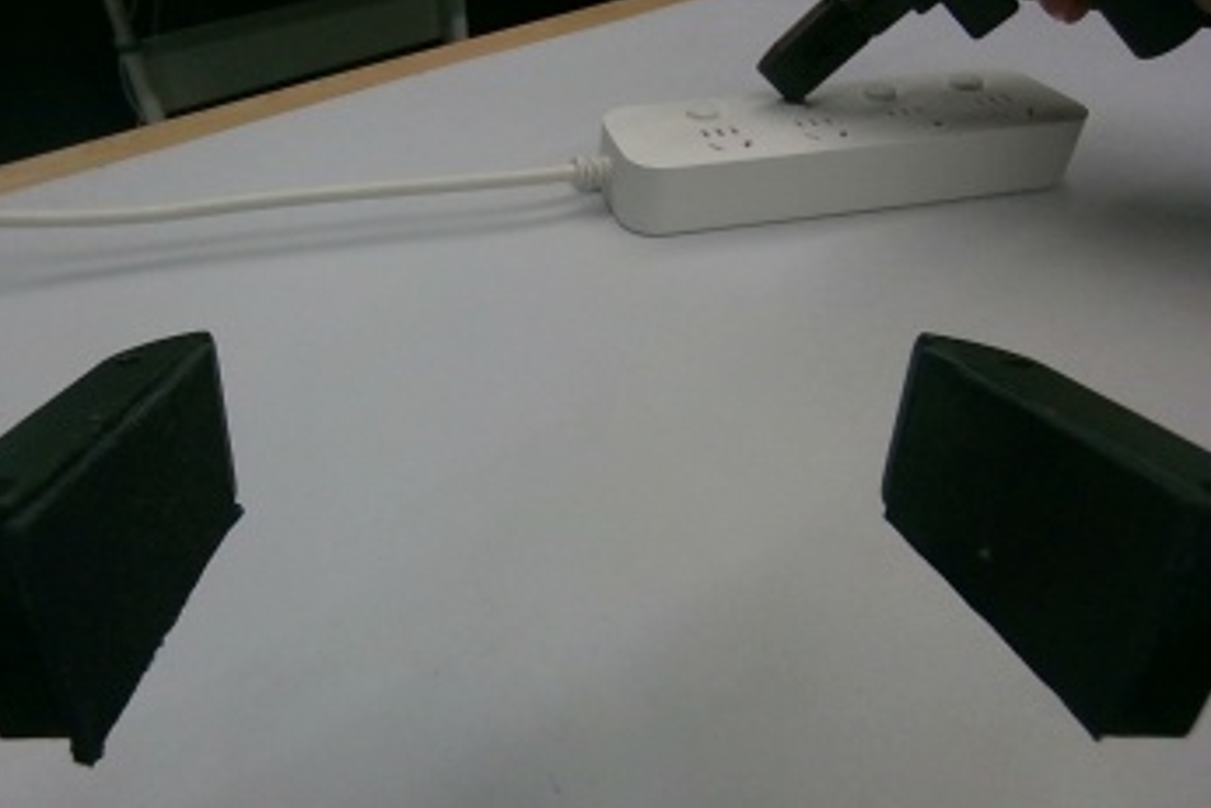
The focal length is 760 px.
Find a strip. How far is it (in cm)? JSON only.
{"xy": [845, 148], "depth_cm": 31.2}
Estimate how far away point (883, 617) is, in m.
0.184
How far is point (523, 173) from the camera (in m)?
0.339
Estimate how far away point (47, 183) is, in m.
0.416
